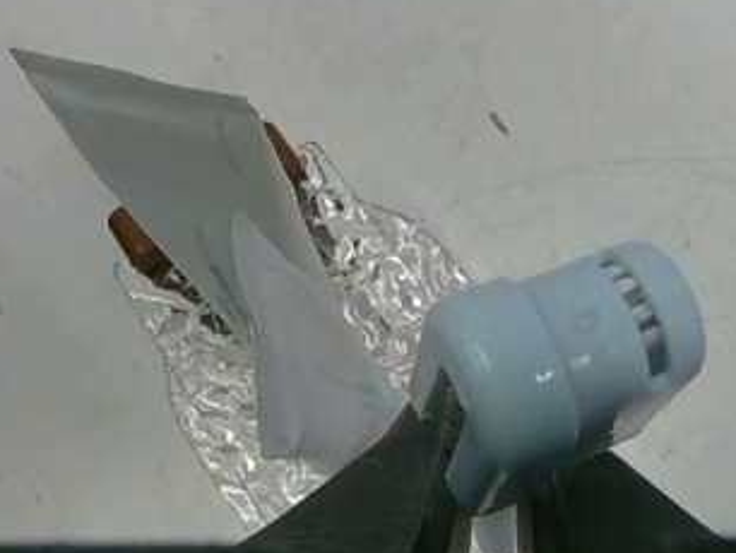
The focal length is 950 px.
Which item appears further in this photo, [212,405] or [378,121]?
[378,121]

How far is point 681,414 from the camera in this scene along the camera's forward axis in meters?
0.33

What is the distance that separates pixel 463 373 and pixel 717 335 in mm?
291

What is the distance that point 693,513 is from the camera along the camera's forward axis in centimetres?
31.9

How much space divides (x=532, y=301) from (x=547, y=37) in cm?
34.0

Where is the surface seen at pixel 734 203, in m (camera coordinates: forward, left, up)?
(0.354, -0.143, 0.029)

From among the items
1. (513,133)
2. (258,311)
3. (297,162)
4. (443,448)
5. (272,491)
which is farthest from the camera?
(513,133)

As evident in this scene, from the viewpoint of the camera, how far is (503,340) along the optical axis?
0.07m

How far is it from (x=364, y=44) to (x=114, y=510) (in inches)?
8.19

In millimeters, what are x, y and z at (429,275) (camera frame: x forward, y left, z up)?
(362, -24, 0)

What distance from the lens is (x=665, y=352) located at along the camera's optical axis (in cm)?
7.3

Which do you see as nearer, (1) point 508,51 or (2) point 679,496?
(2) point 679,496

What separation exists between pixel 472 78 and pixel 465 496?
315mm

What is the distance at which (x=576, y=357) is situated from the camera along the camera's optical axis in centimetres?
7.2

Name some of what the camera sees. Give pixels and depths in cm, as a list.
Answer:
- tubes (556, 352): 7.2 cm

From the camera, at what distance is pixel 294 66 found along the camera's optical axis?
15.99 inches

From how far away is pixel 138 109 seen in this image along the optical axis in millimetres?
195

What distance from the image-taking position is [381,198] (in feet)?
1.24
